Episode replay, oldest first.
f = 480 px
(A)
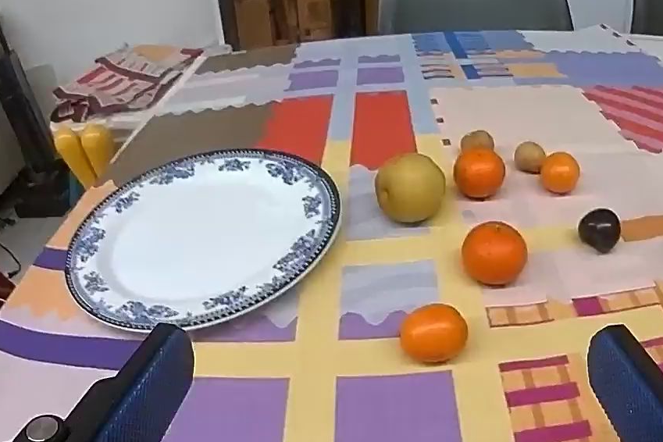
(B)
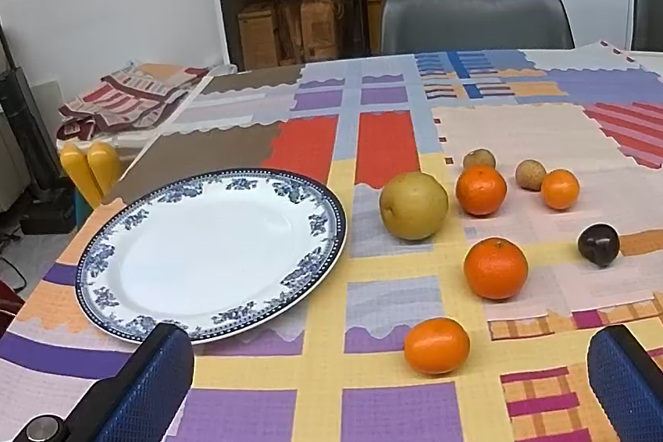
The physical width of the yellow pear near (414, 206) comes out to 5.0 cm.
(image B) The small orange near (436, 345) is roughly 3.5 cm across.
